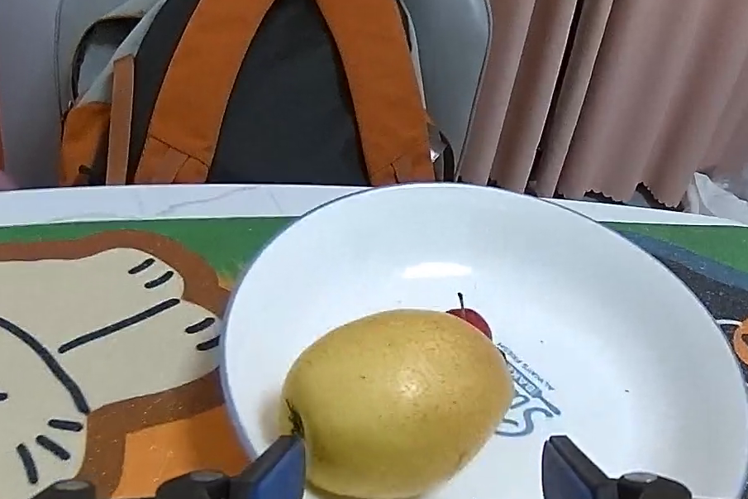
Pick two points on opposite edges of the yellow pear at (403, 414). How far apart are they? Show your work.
Actual size ≈ 5.6 cm
Edge pixels: (355, 320), (438, 482)
Apparent size = √((438 - 355)² + (482 - 320)²) = 182 px
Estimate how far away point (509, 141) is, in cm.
160.3
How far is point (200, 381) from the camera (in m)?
0.24
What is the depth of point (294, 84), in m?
0.53
